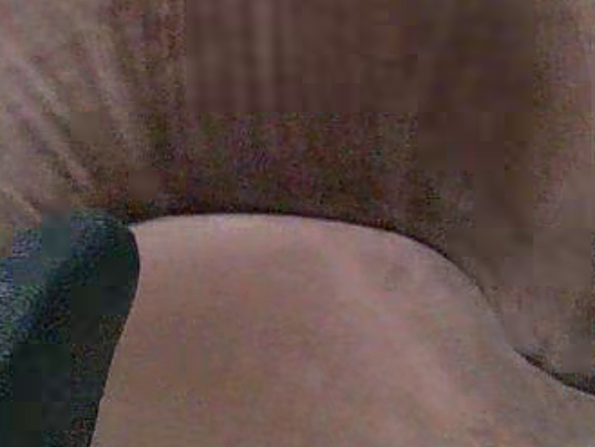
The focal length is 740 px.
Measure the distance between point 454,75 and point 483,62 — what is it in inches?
1.56

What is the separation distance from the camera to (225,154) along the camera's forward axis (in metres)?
0.882

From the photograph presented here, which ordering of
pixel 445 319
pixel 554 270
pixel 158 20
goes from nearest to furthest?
pixel 554 270
pixel 445 319
pixel 158 20

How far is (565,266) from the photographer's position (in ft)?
1.931

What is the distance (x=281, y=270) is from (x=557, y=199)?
12.34 inches

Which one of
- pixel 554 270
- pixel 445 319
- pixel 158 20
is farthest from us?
pixel 158 20

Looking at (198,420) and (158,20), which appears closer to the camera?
(198,420)

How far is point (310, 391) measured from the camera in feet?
2.095

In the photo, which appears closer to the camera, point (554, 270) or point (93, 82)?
point (554, 270)

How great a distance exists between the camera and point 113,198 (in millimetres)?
912

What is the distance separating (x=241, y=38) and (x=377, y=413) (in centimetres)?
44.9

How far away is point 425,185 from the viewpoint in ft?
2.559

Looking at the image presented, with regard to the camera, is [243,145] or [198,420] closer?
[198,420]

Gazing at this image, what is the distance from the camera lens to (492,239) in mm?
683

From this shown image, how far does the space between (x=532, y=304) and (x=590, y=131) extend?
0.520 ft

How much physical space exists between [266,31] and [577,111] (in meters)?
0.377

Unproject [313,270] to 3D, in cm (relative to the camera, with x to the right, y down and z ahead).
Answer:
(1.7, 5.0, 79.0)

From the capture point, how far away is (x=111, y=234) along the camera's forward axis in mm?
94

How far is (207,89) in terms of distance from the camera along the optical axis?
33.80 inches

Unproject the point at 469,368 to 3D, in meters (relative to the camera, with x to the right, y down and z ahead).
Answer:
(0.153, 0.129, 0.659)

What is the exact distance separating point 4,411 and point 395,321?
0.666 meters

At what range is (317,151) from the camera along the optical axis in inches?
33.18

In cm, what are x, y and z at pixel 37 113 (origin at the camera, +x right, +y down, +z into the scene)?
(-29.9, -12.7, 84.2)
